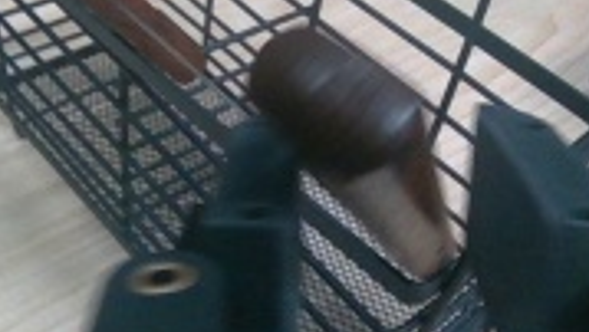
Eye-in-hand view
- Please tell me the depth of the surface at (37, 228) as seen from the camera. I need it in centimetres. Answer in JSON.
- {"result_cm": 28.4}
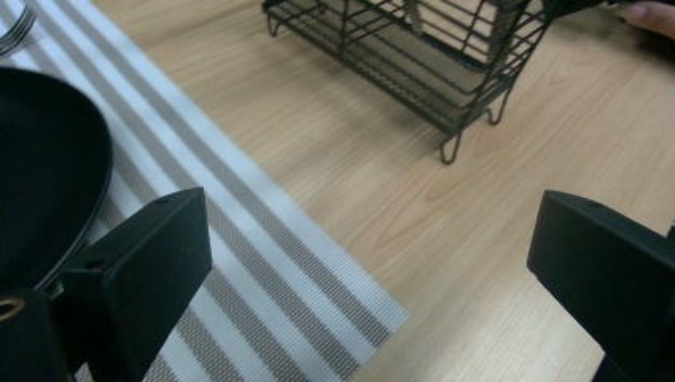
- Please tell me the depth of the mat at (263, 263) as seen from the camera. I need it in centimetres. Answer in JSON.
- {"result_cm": 19.7}
